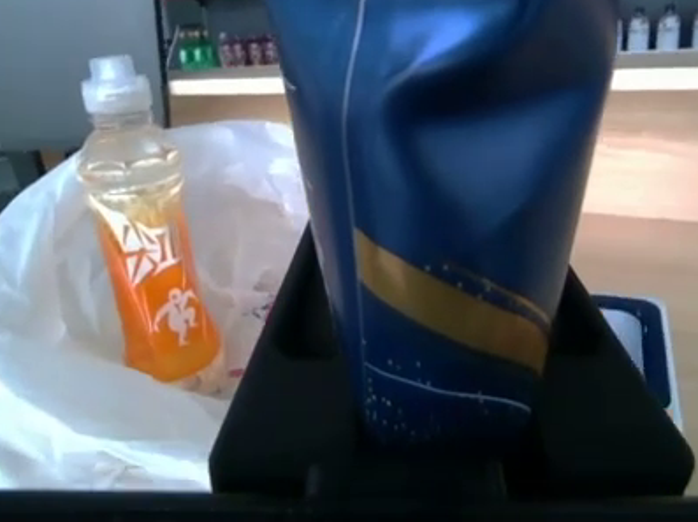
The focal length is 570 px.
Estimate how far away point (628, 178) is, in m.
0.59
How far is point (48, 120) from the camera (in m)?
0.76
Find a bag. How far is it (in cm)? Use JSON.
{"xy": [71, 422], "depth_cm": 26.8}
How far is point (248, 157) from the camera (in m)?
0.47
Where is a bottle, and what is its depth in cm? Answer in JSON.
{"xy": [129, 164], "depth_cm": 35.0}
